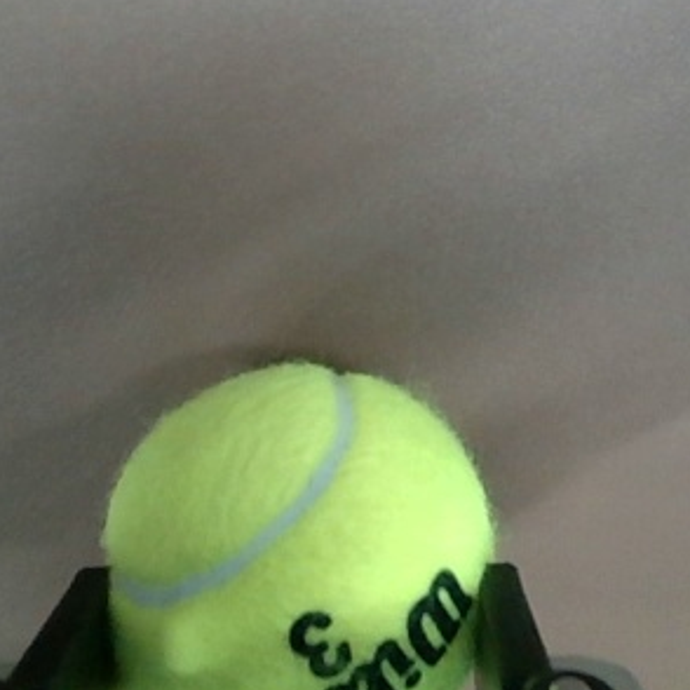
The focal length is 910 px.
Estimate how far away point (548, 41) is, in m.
0.162
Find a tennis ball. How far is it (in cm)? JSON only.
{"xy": [296, 536], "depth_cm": 12.7}
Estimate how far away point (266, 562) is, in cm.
12.6
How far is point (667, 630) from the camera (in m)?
0.209
